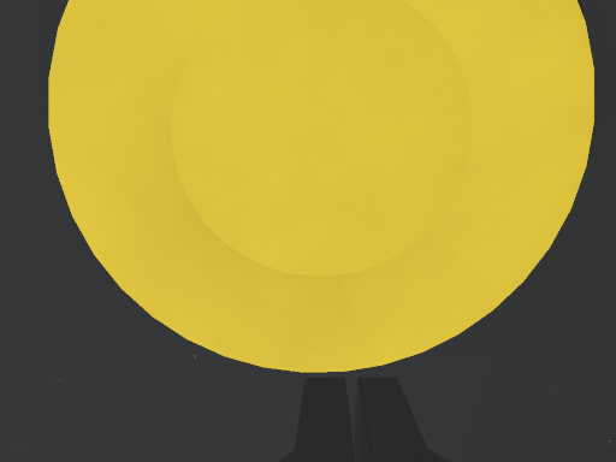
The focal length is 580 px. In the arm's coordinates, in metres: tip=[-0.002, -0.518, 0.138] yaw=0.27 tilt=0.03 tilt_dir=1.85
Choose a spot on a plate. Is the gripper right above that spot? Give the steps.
Plate: pixel (320, 164)
Spot straight below the gripper: (314, 151)
Gap right in the image ≈ 0.003 m
Gap up in the image ≈ -0.007 m
Image right, in the arm's axes = (cos(yaw), sin(yaw)) = (cos(0.27), sin(0.27)) = (0.964, 0.267)
Image up, in the arm's axes = (-sin(yaw), cos(yaw)) = (-0.267, 0.964)
Move = gap right × image right + gap up × image up = 0.003 × (0.964, 0.267) + (-0.007) × (-0.267, 0.964) = (0.005, -0.006) m
Target = tip + move = (-0.002, -0.518) + (0.005, -0.006) = (0.003, -0.524) m
Length of the move = √(0.005² + (-0.006)²) = 0.008 m
Lined up (within 0.02 m)? 0.008 < 0.02, so yes
